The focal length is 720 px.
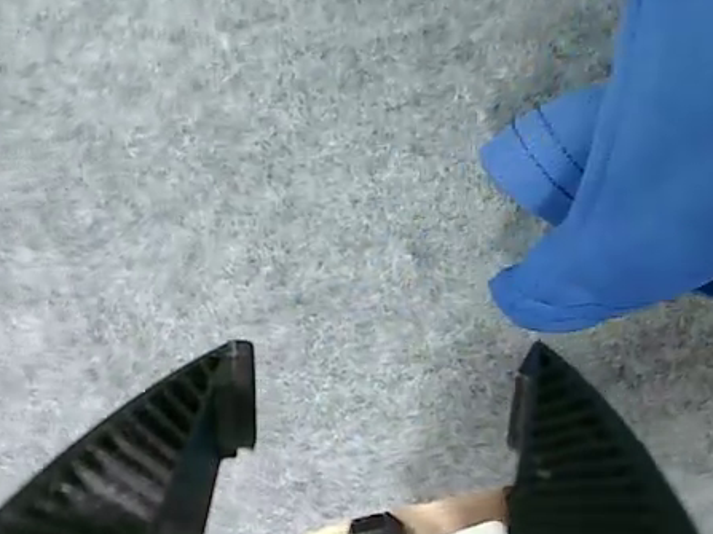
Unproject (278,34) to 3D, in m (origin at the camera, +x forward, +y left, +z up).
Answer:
(0.180, 0.020, 0.059)

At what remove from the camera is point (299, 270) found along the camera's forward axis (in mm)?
207

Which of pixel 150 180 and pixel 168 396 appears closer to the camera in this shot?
pixel 168 396

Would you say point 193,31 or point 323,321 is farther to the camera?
point 323,321

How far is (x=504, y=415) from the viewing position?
0.755 feet

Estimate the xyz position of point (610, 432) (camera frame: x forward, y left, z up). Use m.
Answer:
(0.108, -0.035, -0.023)

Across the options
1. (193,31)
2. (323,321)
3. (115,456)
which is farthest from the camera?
(323,321)

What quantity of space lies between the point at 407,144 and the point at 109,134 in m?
0.080

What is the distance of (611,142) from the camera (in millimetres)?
136

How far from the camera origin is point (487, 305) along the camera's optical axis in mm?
214

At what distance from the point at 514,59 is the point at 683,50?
60mm

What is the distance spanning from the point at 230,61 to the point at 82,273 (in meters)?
0.076

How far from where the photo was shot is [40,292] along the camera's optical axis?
206 mm

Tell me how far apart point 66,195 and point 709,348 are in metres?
0.188

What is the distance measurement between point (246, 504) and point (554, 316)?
0.421ft

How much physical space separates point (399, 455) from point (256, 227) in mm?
88

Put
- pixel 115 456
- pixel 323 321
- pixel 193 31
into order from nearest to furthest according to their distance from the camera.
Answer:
pixel 115 456 → pixel 193 31 → pixel 323 321

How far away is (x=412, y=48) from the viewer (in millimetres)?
184

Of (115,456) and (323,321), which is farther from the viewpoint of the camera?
(323,321)

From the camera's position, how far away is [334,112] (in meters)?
0.189

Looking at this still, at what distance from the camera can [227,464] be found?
0.234m

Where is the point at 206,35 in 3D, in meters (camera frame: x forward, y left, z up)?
(0.180, 0.038, 0.059)

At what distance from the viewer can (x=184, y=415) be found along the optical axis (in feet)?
0.348
